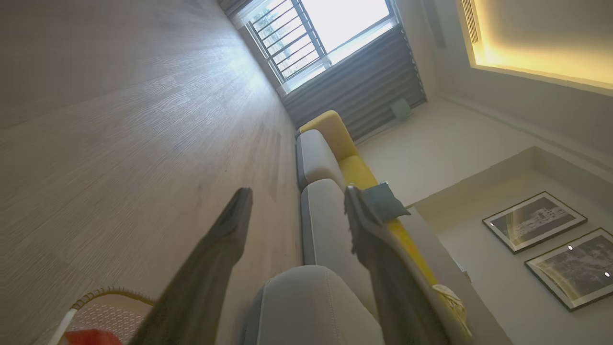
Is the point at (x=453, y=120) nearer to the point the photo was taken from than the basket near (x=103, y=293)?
No
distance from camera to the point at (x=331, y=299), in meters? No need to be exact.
0.64 m
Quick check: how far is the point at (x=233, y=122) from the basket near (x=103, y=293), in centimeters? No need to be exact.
126 cm
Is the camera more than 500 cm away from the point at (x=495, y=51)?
No
